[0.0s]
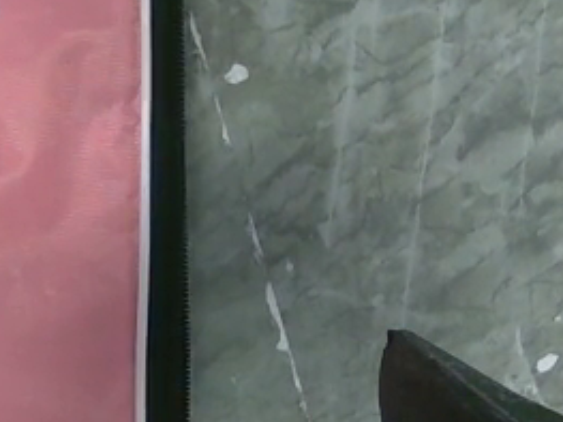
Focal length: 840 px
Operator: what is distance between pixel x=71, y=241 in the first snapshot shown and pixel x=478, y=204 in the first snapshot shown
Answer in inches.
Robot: ~5.3 in
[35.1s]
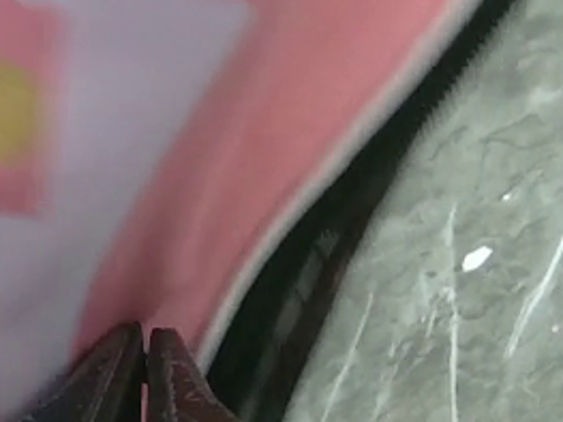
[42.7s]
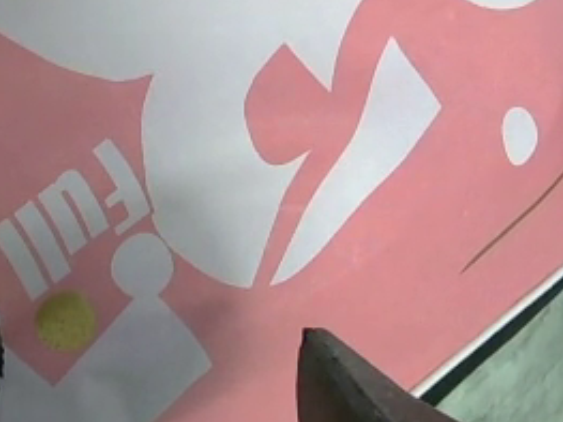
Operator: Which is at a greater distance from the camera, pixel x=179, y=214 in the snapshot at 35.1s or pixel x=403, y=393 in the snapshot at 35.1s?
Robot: pixel x=403, y=393 in the snapshot at 35.1s
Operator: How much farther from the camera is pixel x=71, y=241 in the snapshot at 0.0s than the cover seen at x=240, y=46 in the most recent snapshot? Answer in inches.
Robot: 1.9 in
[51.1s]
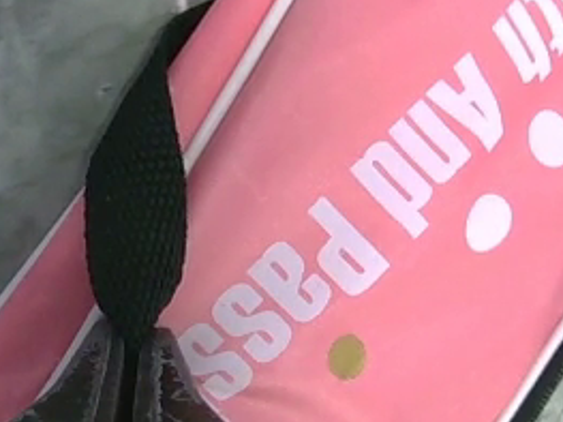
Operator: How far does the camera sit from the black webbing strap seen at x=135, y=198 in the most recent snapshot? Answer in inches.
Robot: ~6.1 in
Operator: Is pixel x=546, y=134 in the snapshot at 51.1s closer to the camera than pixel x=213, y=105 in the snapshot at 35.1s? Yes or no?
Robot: no
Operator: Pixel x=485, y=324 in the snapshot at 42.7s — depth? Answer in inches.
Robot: ~10.1 in
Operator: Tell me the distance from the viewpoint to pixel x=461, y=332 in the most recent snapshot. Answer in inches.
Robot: ~8.3 in
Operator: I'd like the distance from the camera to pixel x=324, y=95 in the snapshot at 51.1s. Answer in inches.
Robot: ~7.0 in
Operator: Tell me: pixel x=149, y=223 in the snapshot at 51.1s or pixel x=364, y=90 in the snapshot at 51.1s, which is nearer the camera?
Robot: pixel x=149, y=223 in the snapshot at 51.1s
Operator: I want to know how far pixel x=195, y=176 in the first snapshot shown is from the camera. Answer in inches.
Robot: ~10.0 in
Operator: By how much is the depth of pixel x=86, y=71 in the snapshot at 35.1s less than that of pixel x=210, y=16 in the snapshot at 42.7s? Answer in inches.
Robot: 1.5 in
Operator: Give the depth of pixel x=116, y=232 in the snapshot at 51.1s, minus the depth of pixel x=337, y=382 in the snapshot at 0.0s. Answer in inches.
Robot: -4.7 in
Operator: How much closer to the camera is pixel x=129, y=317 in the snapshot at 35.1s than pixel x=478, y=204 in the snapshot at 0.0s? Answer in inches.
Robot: 5.0 in
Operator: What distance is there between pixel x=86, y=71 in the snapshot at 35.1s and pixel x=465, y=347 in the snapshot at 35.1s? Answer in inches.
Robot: ~4.7 in
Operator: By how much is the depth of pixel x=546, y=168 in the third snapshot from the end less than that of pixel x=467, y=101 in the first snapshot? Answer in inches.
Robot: 3.0 in
